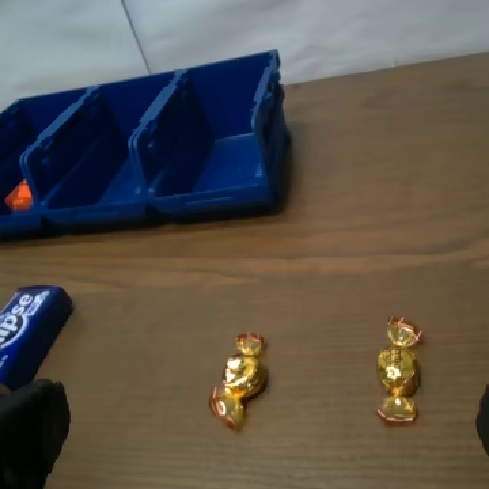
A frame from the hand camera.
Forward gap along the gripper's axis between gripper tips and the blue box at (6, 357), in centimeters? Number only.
13.3
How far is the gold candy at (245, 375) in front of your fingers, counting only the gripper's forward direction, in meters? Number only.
0.107
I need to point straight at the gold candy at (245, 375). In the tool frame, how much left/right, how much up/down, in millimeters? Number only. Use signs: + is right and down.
[-20, 101]
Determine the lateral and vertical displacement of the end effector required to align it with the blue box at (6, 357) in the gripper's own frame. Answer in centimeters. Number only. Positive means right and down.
[-17.1, 11.6]
